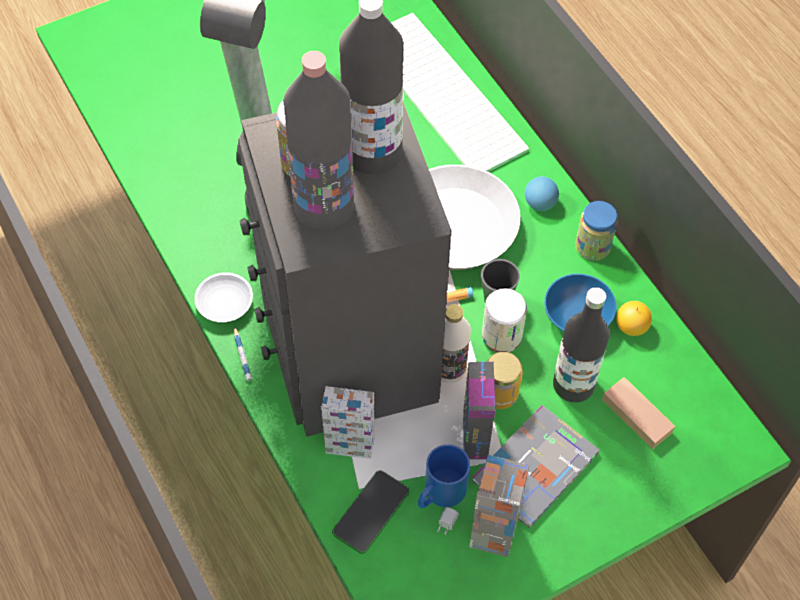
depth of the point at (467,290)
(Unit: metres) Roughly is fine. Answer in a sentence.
By my estimate, the point at (467,290) is 2.4 metres from the camera.
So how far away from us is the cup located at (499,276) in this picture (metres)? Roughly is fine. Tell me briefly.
The cup located at (499,276) sits 2.4 metres from the camera.
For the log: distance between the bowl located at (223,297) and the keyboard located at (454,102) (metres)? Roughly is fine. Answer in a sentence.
Between the bowl located at (223,297) and the keyboard located at (454,102), the distance is 0.6 metres.
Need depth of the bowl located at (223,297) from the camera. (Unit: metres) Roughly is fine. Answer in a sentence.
In camera coordinates, the bowl located at (223,297) has a depth of 2.4 metres.
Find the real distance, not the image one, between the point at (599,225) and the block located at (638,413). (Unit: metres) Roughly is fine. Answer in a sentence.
The vector from the point at (599,225) to the block located at (638,413) has a length of 0.4 metres.
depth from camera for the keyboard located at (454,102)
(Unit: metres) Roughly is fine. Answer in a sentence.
Along the camera's viewing axis, the keyboard located at (454,102) is 2.7 metres out.
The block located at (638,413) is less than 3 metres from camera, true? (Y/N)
Y.
